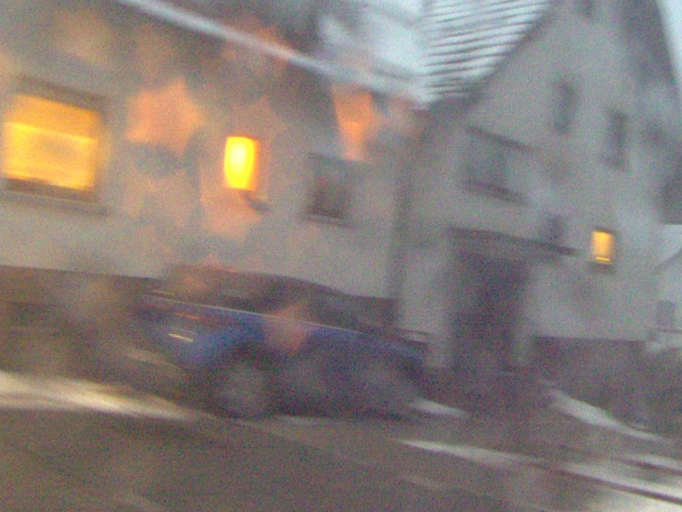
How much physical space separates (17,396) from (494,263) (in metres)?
8.79

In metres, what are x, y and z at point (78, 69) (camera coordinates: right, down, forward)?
(-3.10, -2.16, 10.20)

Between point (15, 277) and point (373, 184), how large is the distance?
5.82m

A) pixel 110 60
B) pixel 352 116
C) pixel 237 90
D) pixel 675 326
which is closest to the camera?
pixel 110 60

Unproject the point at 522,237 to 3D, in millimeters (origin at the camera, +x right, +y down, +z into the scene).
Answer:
(3543, -356, 14713)

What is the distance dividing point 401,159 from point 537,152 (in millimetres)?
3088

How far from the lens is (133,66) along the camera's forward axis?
10640 mm

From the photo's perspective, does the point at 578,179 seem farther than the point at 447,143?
Yes

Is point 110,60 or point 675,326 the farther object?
point 675,326

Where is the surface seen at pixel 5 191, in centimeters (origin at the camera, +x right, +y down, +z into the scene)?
(-378, -69, 972)

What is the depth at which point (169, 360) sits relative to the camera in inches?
330

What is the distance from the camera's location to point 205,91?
11284 millimetres

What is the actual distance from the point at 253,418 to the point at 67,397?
6.16 feet

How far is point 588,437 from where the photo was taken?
11.2m

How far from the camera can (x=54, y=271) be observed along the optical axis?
33.0ft

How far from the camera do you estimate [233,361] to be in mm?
8267

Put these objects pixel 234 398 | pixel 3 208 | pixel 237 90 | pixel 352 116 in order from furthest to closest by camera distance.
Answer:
1. pixel 352 116
2. pixel 237 90
3. pixel 3 208
4. pixel 234 398

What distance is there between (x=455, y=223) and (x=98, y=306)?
598cm

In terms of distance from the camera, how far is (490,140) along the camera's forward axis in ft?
46.3

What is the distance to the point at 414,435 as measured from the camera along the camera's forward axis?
920cm

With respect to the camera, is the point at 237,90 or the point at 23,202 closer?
the point at 23,202

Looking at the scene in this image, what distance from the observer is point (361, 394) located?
31.8ft

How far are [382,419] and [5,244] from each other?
4.83 meters
